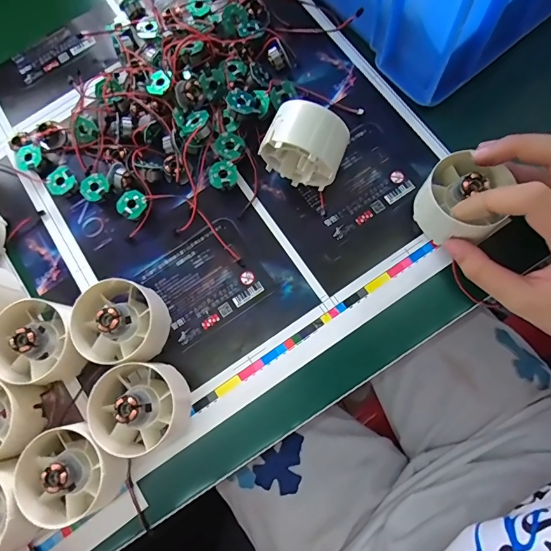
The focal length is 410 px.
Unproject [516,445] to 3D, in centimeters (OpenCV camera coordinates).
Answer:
(22.0, 15.5, 37.5)

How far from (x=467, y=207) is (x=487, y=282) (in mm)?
50

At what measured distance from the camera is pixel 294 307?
0.908 feet

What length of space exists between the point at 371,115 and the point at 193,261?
170 millimetres

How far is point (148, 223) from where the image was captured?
30.2 cm

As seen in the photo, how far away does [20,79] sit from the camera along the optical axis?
0.342m

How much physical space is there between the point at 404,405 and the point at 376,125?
11.19 inches

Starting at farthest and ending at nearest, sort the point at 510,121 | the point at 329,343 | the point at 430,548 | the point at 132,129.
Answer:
the point at 510,121, the point at 430,548, the point at 132,129, the point at 329,343

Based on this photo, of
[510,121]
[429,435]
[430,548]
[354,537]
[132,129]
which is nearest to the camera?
[132,129]

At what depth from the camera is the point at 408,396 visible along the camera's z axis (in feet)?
1.402

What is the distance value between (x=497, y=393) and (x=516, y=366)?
0.035 meters

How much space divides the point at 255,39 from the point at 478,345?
349mm

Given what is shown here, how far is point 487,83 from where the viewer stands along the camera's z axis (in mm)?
535

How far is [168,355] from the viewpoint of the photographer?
10.81 inches

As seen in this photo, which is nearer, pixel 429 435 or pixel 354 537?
pixel 354 537

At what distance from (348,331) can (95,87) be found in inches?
10.34

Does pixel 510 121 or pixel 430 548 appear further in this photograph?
pixel 510 121

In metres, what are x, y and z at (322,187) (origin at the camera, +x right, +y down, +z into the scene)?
(0.032, -0.061, 0.284)

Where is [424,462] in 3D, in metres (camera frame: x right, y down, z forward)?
(0.149, 0.187, 0.411)

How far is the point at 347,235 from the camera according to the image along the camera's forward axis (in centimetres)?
28.4

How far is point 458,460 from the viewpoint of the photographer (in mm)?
382

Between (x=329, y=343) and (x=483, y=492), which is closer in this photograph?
(x=329, y=343)

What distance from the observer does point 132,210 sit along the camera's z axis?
29.1 cm
